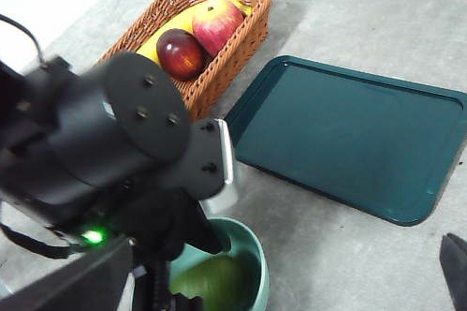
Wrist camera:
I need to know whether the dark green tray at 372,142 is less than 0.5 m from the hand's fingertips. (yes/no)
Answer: yes
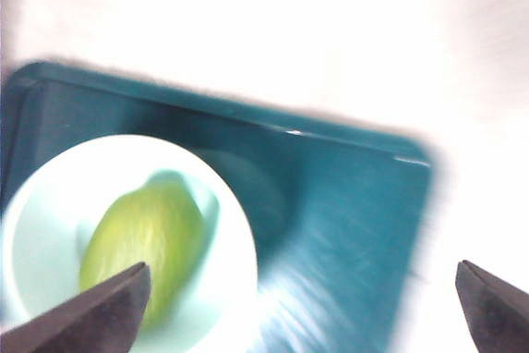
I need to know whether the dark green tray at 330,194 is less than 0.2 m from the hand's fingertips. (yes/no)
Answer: yes
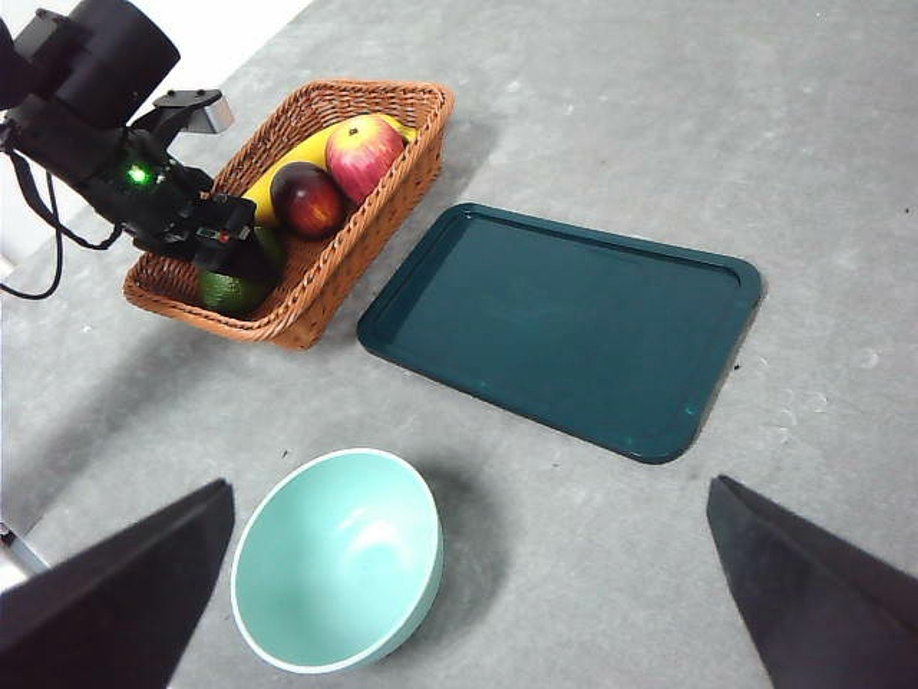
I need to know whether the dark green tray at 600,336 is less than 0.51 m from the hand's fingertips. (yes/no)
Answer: yes
